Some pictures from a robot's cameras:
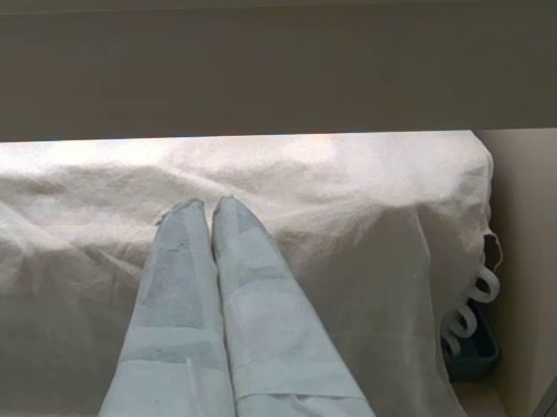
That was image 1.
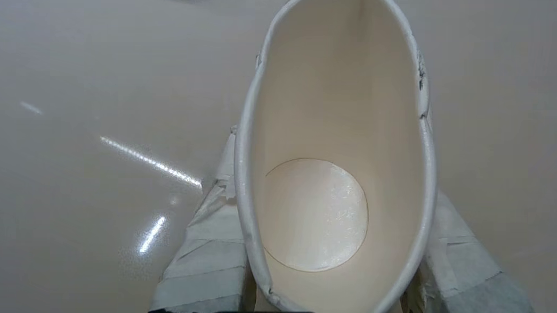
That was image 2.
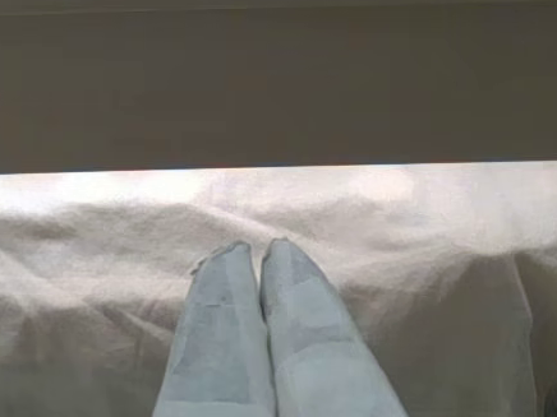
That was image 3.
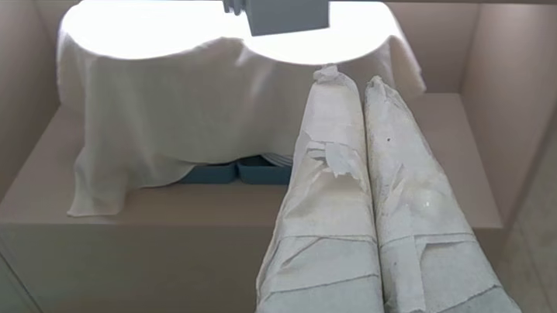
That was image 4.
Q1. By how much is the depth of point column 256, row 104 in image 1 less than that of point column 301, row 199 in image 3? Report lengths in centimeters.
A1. 30.5 centimeters.

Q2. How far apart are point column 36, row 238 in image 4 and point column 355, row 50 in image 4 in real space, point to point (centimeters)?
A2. 59.9 centimeters.

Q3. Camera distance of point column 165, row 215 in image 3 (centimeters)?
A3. 71.5 centimeters.

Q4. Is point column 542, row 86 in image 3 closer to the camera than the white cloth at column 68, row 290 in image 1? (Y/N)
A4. Y.

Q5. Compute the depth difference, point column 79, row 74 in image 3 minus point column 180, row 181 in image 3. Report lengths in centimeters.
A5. -31.9 centimeters.

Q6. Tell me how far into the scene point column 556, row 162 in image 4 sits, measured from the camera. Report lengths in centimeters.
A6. 138.2 centimeters.

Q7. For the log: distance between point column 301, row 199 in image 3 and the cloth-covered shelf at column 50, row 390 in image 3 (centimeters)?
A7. 27.2 centimeters.

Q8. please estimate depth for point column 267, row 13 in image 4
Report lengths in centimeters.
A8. 23.1 centimeters.

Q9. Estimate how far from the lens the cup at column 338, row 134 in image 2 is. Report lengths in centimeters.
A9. 16.3 centimeters.

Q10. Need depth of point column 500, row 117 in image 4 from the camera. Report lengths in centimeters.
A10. 78.7 centimeters.

